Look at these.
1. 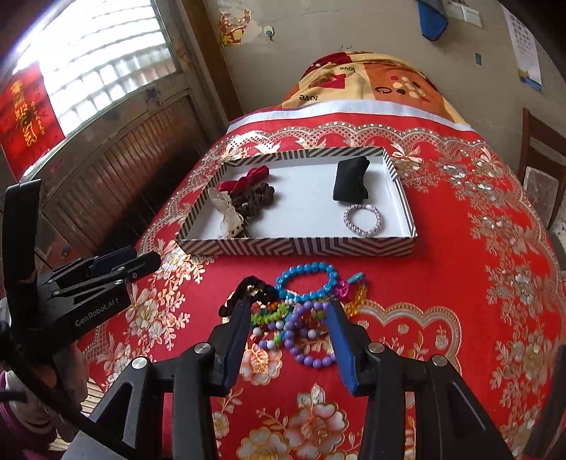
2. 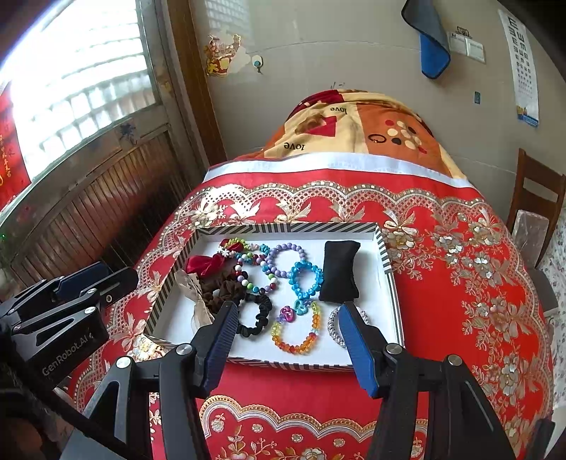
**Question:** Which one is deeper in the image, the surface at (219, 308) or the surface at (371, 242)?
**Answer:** The surface at (371, 242)

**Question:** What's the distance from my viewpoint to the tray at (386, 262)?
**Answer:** 11.2 inches

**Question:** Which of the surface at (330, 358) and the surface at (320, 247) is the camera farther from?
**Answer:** The surface at (320, 247)

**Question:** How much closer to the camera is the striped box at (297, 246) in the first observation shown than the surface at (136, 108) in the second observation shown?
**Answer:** 6.6 inches

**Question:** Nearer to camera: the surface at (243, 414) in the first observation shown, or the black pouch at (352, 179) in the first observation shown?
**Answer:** The surface at (243, 414) in the first observation shown

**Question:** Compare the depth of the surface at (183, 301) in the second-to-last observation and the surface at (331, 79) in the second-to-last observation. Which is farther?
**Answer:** The surface at (331, 79) in the second-to-last observation

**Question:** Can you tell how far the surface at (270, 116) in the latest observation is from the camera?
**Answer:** 27.6 inches

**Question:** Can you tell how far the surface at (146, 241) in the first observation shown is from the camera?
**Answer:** 15.4 inches

